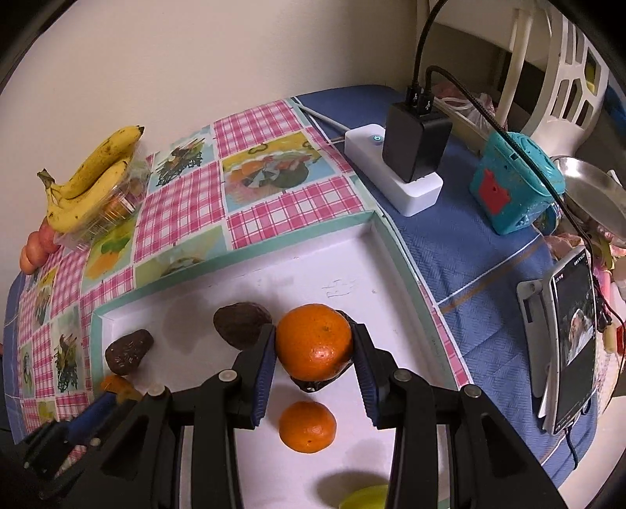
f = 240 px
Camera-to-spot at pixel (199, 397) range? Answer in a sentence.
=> The distance between the camera and the spot at pixel (199, 397) comes out to 6.2 centimeters.
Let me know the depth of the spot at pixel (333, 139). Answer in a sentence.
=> The distance between the lens and the spot at pixel (333, 139) is 27.2 centimeters.
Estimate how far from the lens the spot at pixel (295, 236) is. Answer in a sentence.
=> From where the picture was taken, the spot at pixel (295, 236) is about 17.9 centimeters away.
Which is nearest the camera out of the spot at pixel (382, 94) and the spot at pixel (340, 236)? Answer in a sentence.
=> The nearer to the camera, of the spot at pixel (382, 94) and the spot at pixel (340, 236), is the spot at pixel (340, 236).
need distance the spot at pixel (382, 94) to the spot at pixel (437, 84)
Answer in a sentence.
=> Going straight from the spot at pixel (382, 94) to the spot at pixel (437, 84) covers 12.7 centimeters.
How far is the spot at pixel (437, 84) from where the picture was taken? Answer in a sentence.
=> The spot at pixel (437, 84) appears at a camera distance of 31.3 centimeters.
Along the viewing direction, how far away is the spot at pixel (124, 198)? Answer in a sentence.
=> Looking through the camera, the spot at pixel (124, 198) is about 23.9 centimeters away.
